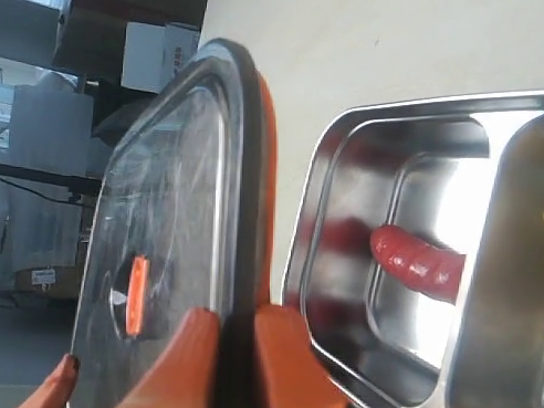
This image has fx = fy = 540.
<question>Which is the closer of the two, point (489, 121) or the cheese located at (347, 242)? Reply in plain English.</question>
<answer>I can't see the cheese here.</answer>
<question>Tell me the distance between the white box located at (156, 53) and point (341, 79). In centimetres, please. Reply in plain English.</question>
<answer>Best guess: 116.1 cm.</answer>
